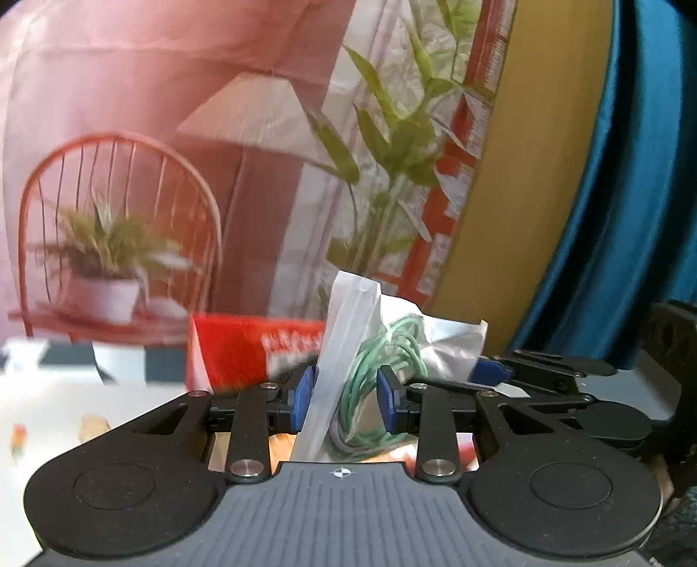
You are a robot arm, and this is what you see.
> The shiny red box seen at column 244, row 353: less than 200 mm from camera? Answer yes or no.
no
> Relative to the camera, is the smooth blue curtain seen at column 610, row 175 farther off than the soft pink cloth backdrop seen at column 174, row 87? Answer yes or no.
yes
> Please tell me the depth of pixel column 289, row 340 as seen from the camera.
That's 39.5 cm.
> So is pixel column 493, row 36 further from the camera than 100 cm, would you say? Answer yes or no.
no
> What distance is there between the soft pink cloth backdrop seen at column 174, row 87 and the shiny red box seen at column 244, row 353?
They're about 39.3 cm apart.
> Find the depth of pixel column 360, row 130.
I'd say 50.7 cm.
